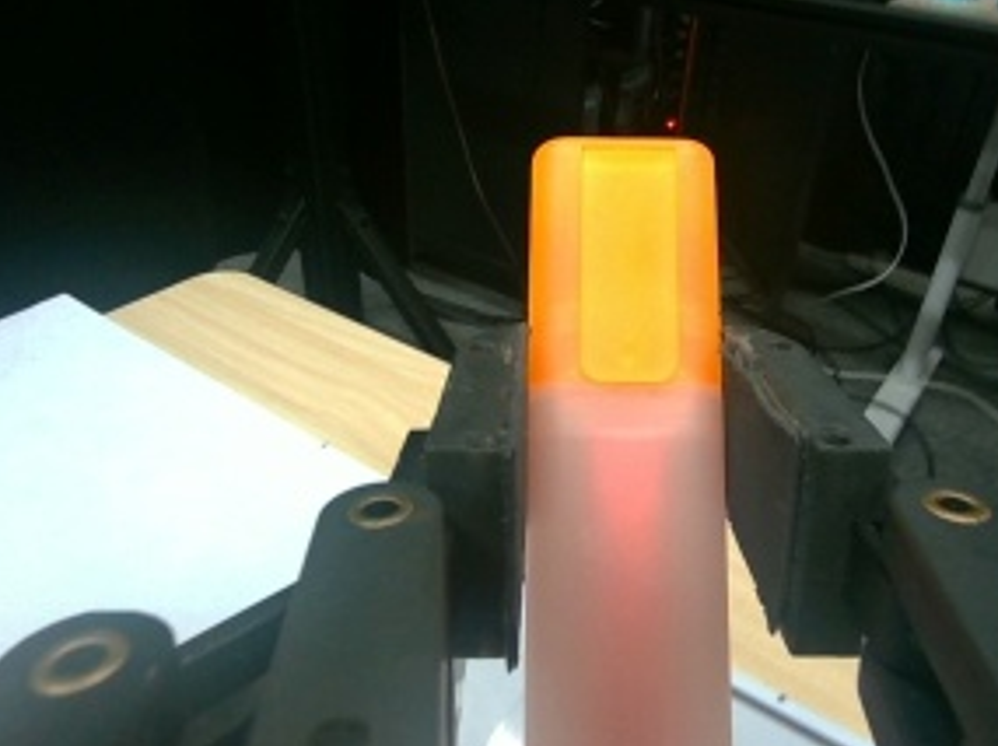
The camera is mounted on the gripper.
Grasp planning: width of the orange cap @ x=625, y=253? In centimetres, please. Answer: 2.3 centimetres.
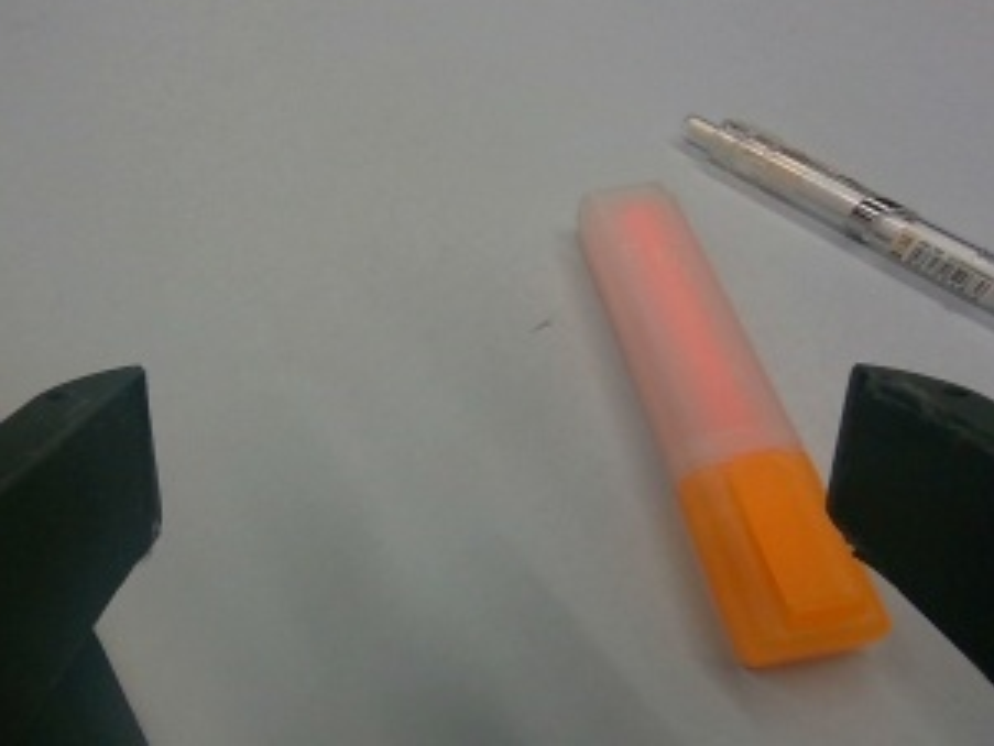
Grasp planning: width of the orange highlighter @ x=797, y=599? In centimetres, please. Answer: 2.7 centimetres.
